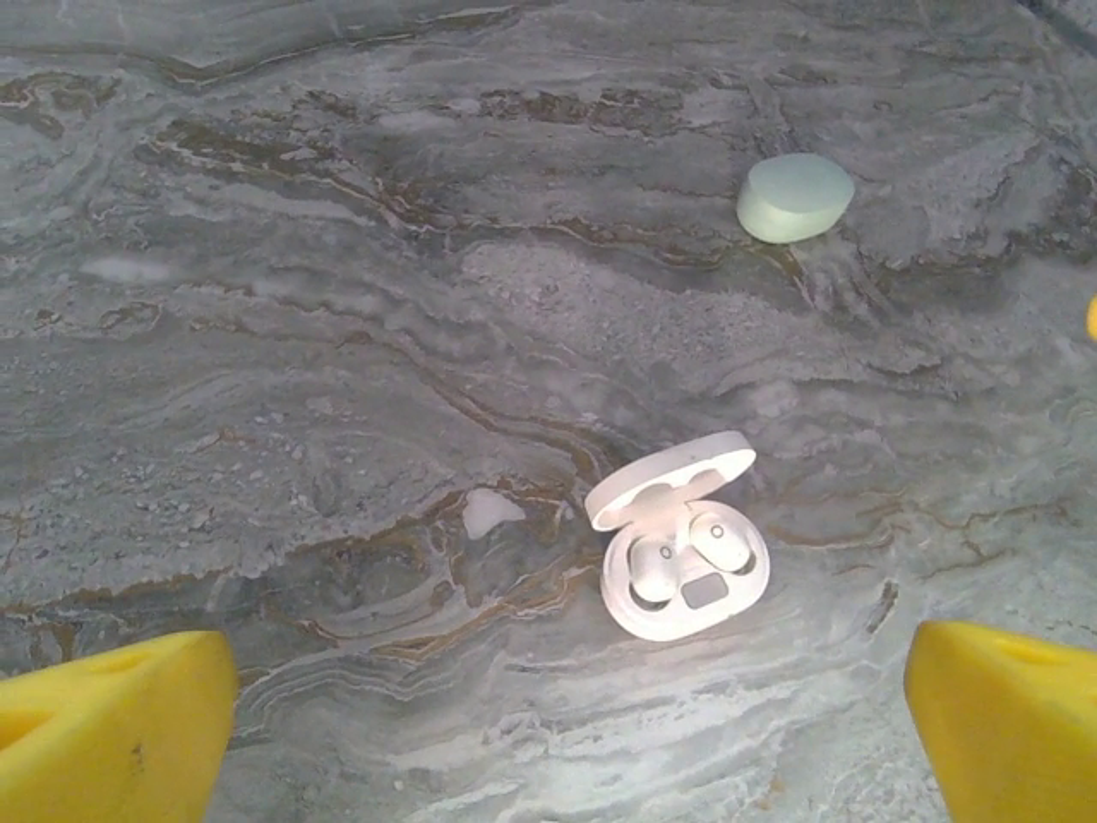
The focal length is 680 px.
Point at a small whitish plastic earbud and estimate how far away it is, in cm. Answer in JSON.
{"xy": [713, 539], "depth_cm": 22.2}
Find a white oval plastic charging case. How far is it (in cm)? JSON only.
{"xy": [648, 501], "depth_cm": 21.7}
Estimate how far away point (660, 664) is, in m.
0.22
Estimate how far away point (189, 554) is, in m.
0.22
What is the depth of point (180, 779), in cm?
8.2
